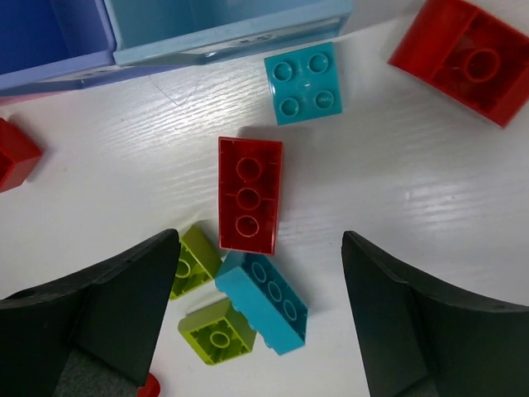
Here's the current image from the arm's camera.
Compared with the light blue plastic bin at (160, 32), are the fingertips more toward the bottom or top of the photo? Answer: Bottom.
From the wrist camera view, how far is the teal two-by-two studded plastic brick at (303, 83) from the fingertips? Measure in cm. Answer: 7.3 cm.
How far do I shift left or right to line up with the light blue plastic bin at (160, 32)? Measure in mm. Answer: Left 39 mm.
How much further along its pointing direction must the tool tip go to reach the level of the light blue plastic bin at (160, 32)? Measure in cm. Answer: 5.0 cm.
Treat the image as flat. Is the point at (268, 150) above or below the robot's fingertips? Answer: Above.
